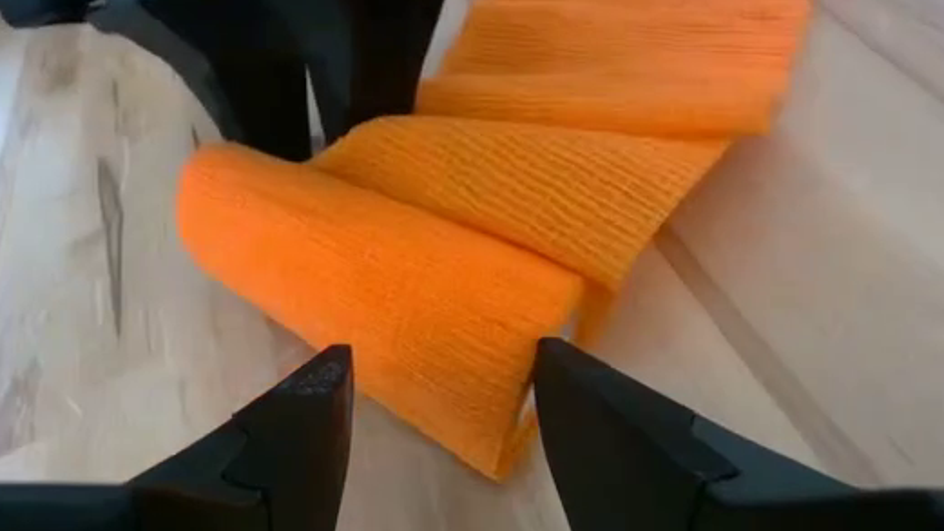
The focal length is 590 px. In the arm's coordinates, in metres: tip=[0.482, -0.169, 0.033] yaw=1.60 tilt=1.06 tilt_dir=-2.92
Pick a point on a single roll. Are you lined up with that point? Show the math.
Single roll: at (377, 303)
Going straight down, the gripper lands at: (458, 378)
Error right in the image ≈ -0.015 m
Error up in the image ≈ 0.017 m
Image right, in the arm's axes = (cos(yaw), sin(yaw)) = (cos(1.60), sin(1.60)) = (-0.029, 1.000)
Image up, in the arm's axes = (-sin(yaw), cos(yaw)) = (-1.000, -0.029)
Move = error right · image right + error up · image up = -0.015 · (-0.029, 1.000) + 0.017 · (-1.000, -0.029) = (-0.017, -0.015) m
Goal = tip + move = (0.482, -0.169) + (-0.017, -0.015) = (0.465, -0.184) m
Length of the move = √((-0.017)² + (-0.015)²) = 0.023 m
Lined up (within 0.02 m)? 0.023 ≥ 0.02, so no
